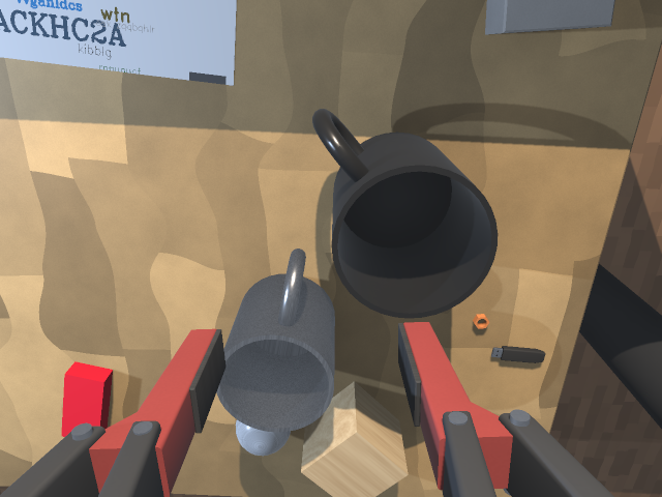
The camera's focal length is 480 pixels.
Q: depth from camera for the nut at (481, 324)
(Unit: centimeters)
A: Its depth is about 35.8 cm.
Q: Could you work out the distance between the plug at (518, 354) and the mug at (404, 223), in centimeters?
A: Estimated: 13.9 cm.
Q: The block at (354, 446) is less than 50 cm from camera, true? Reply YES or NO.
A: YES.
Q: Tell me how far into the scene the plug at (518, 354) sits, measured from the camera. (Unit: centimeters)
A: Looks like 36.3 cm.
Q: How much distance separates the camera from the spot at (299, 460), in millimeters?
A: Roughly 414 mm from the viewpoint.
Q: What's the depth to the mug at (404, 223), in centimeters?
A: It's 32.5 cm away.
